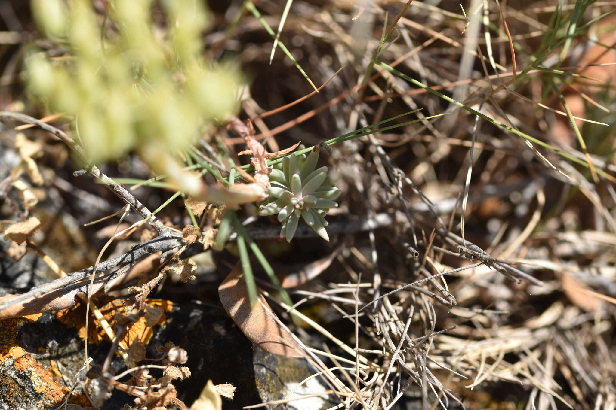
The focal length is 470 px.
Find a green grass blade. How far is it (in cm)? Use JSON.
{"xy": [262, 260], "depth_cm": 13.0}
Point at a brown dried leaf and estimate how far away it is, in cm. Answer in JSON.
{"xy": [255, 316], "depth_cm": 14.5}
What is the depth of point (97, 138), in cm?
11.1
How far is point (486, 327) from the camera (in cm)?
19.7
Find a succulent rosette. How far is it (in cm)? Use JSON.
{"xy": [300, 195], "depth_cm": 14.6}
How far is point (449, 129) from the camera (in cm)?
21.0
